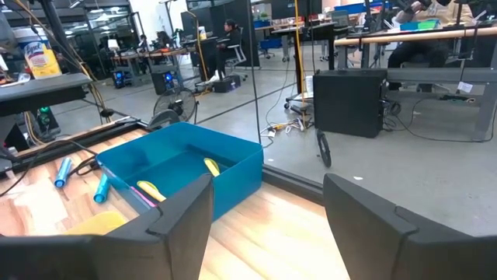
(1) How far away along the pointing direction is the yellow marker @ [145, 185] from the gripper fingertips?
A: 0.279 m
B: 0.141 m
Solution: A
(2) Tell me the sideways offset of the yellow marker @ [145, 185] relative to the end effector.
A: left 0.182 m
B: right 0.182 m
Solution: A
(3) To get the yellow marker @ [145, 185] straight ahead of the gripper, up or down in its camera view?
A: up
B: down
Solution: B
